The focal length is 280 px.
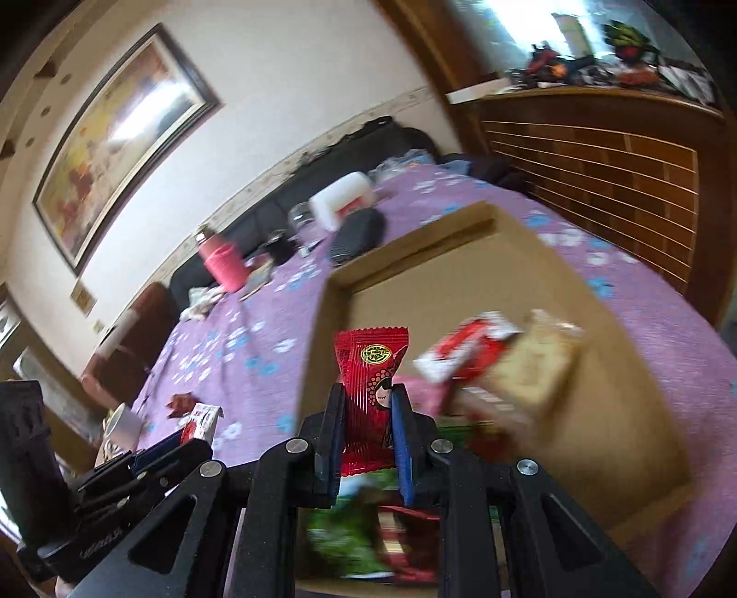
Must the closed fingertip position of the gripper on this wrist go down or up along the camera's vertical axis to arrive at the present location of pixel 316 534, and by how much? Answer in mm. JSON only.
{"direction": "down", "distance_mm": 80}

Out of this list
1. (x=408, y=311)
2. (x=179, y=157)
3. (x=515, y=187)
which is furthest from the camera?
(x=179, y=157)

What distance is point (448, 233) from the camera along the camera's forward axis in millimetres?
288

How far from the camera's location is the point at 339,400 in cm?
11.0

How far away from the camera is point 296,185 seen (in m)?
1.434

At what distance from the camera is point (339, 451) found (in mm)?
86

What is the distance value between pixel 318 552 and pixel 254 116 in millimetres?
1903

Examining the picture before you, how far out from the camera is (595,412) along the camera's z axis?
0.376 feet

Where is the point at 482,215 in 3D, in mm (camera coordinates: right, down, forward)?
(128, -110, 273)

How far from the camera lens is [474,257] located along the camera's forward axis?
0.885 feet

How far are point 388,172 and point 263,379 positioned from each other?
3.624ft

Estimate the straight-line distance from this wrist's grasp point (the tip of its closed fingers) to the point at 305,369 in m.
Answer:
0.108

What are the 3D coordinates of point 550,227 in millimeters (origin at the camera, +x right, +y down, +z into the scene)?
(180, -88, 220)

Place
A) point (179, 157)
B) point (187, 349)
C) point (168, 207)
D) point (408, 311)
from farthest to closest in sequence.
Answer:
1. point (168, 207)
2. point (179, 157)
3. point (187, 349)
4. point (408, 311)

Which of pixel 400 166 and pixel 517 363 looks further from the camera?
pixel 400 166

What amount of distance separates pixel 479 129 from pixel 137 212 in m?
2.189

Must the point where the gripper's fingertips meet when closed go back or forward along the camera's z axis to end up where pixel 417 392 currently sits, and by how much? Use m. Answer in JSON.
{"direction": "forward", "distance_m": 0.049}

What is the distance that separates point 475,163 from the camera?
40.28 inches

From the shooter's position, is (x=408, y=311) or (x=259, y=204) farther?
(x=259, y=204)

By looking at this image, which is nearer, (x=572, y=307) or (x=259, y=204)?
(x=572, y=307)

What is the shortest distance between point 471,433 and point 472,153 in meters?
1.640

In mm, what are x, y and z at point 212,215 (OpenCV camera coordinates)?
(-997, -675, 1587)

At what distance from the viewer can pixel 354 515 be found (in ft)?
0.386

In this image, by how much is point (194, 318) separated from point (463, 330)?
0.713 m

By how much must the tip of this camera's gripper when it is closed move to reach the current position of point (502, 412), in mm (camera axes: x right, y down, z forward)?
(81, 19, 17)

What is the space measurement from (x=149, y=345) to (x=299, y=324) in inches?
63.49

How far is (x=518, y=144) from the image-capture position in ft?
2.695
